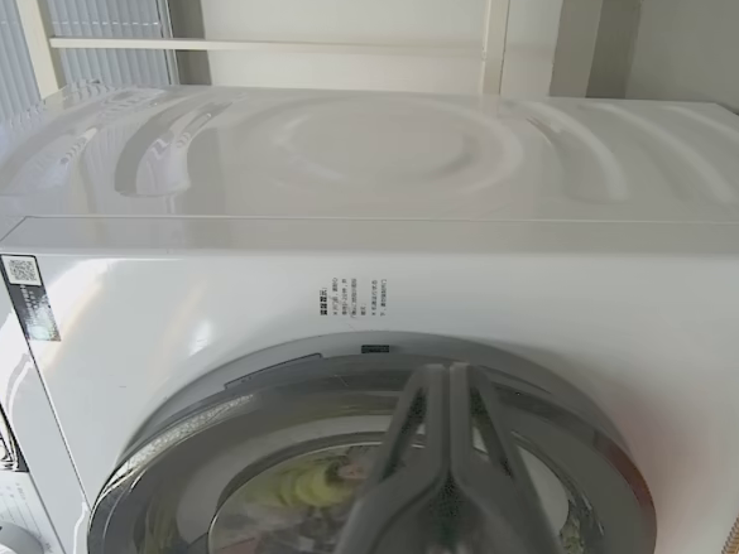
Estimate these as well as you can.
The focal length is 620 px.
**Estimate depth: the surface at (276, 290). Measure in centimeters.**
~39.8 cm

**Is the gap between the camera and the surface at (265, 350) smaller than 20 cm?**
no

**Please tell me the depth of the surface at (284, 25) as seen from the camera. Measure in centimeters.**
~106.9 cm

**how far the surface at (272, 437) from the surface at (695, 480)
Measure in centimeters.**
~34.1 cm

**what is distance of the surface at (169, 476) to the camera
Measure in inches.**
~17.4 in

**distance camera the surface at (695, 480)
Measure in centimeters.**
~47.4 cm

